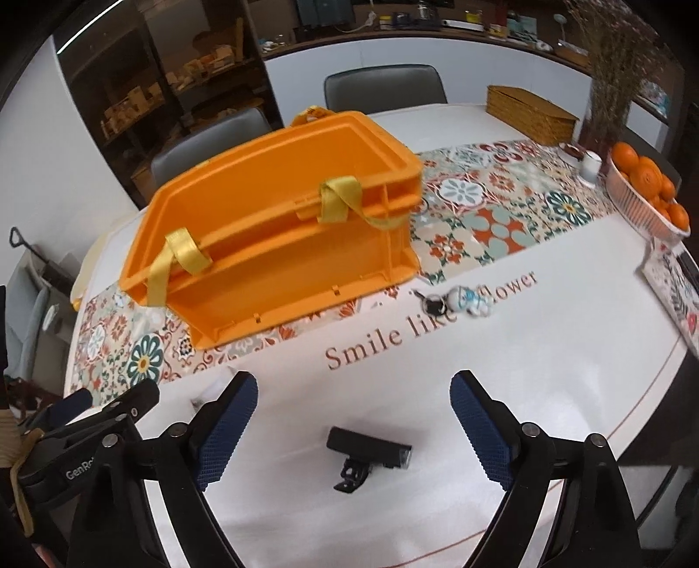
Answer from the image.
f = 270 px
Which object has the greater depth, the spot at (252, 158) or the spot at (544, 375)? the spot at (252, 158)
If I drew a straight line from the spot at (252, 158) to the spot at (461, 510), how long would it be? 0.449 m
How much larger is the depth of the spot at (348, 394) than that of the spot at (223, 406)? 0.168 m
What distance separates the spot at (461, 510) from the camera? 0.173 m
Estimate the distance from the camera to the spot at (237, 303). 0.266 m
